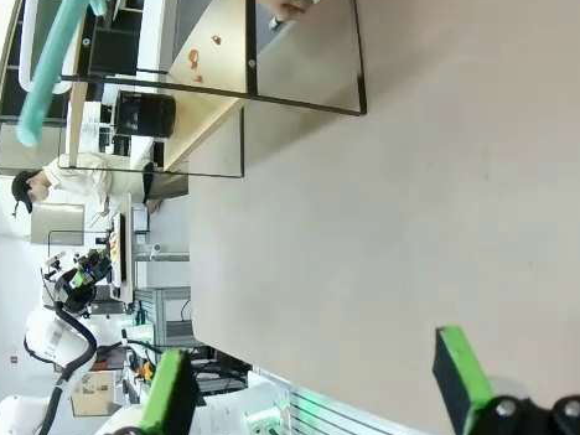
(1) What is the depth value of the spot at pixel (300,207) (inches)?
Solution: about 29.4 inches
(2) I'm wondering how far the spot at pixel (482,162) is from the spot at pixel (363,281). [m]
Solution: about 0.248 meters
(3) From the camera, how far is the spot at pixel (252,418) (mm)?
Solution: about 1074 millimeters
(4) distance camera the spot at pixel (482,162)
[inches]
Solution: about 15.6 inches
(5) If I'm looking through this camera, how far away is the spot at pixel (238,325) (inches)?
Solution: about 39.6 inches
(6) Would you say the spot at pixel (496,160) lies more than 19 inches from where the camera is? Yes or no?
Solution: no
